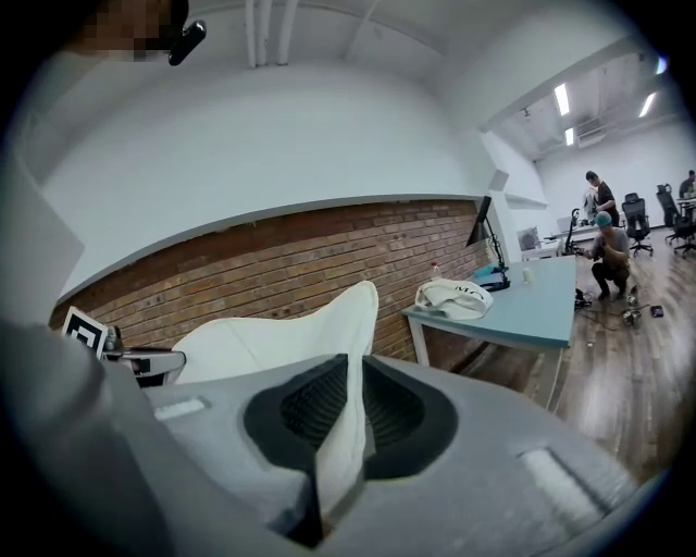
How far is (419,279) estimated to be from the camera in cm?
104.9

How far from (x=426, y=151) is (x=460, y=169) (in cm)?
42.8

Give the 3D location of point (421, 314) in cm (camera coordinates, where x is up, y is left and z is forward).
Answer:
(-21.3, -36.5, 81.3)

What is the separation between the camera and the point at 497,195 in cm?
128.0

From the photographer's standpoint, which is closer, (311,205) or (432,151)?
(311,205)

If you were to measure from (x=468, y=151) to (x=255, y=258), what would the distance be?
2.090 metres

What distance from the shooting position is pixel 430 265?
109.2 cm

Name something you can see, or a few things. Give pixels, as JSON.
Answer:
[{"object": "cushion", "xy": [343, 424]}]

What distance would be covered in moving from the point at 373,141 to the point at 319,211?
1.864 feet

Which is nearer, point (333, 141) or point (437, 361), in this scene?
point (333, 141)

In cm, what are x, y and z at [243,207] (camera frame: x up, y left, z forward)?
(28.4, 46.0, 59.5)

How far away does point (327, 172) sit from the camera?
73.8 cm

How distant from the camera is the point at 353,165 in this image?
2.594 ft

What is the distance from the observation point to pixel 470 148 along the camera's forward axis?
3.952ft

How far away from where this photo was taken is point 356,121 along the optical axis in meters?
0.824

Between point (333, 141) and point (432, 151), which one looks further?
point (432, 151)

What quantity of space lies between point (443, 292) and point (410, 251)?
1.374ft

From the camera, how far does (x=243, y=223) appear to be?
67.0cm
